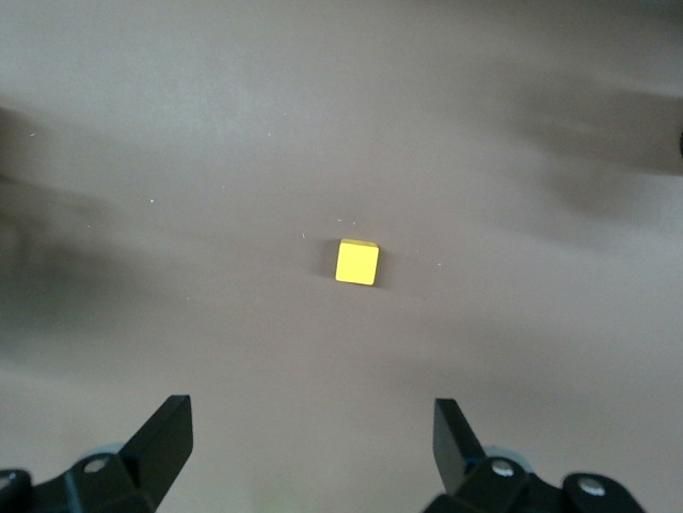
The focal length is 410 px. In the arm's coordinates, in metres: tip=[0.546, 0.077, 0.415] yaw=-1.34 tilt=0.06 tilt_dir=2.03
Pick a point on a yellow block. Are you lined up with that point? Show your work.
Yellow block: pixel (356, 262)
Going straight down, the gripper lands at: (350, 267)
Gap right in the picture ≈ 0.009 m
Gap up in the picture ≈ 0.006 m
Picture right, in the arm's axes = (cos(yaw), sin(yaw)) = (cos(-1.34), sin(-1.34)) = (0.229, -0.973)
Picture up, in the arm's axes = (-sin(yaw), cos(yaw)) = (0.973, 0.229)
Move = gap right × picture right + gap up × picture up = 0.009 × (0.229, -0.973) + 0.006 × (0.973, 0.229) = (0.008, -0.007) m
Target = tip + move = (0.546, 0.077) + (0.008, -0.007) = (0.554, 0.070) m
Length of the move = √(0.008² + (-0.007)²) = 0.011 m
Lined up (within 0.02 m)? 0.011 < 0.02, so yes
